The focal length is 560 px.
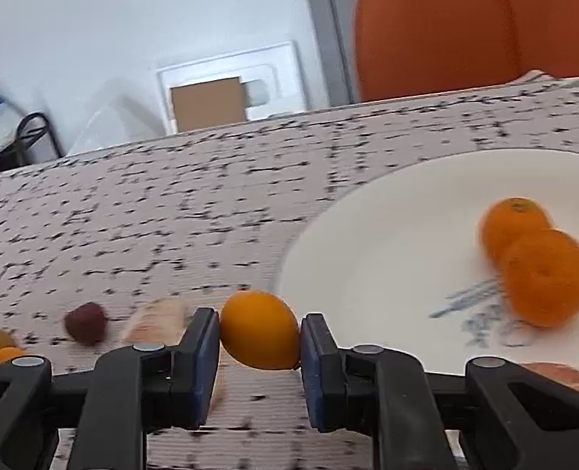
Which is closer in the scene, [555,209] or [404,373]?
[404,373]

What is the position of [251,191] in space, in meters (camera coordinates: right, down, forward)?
(-0.028, -0.032, 0.409)

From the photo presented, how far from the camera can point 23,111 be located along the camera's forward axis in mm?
1888

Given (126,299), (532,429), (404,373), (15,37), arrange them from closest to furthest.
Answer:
(532,429), (404,373), (126,299), (15,37)

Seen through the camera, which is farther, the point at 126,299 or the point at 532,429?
the point at 126,299

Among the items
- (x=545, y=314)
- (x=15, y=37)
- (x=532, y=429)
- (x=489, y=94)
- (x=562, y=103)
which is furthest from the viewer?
(x=15, y=37)

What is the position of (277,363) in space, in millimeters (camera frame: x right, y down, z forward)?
(-3, 30, 130)

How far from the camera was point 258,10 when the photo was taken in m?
1.620

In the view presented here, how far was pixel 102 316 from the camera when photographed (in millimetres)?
294

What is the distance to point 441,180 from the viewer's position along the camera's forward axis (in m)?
0.305

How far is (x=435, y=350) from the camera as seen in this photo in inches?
9.32

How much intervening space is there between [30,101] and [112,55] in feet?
1.317

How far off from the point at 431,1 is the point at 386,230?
503 millimetres

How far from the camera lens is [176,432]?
0.232m

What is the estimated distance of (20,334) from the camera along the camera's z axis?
310mm

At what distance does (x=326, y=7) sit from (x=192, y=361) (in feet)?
5.407

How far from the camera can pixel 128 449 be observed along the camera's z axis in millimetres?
65

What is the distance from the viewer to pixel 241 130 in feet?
1.711

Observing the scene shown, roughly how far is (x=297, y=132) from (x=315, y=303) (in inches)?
10.74

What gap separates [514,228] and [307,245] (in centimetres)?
10.0

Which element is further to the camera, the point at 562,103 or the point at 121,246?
the point at 562,103

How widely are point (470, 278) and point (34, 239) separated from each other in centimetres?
33.3

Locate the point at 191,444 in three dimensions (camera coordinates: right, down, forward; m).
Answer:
(-0.041, 0.090, 0.225)
